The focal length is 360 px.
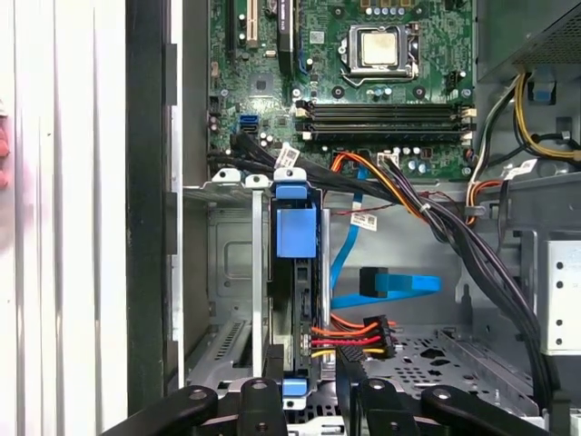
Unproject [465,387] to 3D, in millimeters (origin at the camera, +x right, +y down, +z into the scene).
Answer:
(119, 111, 241)

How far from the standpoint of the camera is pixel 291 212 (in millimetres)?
195

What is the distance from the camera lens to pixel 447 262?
35.2 centimetres

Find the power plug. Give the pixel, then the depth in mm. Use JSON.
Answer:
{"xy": [379, 331], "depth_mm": 208}

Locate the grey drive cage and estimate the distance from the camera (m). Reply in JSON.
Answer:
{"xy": [227, 272], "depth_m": 0.347}

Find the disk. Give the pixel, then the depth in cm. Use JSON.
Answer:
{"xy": [295, 232], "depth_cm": 19.5}

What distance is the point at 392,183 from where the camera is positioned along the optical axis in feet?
0.919

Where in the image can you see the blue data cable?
(398, 282)

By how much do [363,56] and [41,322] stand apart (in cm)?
40.8

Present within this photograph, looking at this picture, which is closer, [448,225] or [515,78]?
[448,225]

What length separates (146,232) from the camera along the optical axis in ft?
0.587

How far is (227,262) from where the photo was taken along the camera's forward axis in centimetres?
34.8

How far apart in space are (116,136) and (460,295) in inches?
13.86

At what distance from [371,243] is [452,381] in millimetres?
142

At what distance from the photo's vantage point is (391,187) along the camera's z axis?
0.281 m

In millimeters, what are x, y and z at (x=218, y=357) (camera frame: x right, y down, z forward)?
(-49, 92, 247)

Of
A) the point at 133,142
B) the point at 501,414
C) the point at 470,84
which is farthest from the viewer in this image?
the point at 470,84

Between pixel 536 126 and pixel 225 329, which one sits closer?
pixel 225 329

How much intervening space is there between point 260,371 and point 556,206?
0.695 ft

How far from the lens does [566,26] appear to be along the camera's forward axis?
0.245 meters

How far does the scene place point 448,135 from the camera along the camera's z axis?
0.310 meters
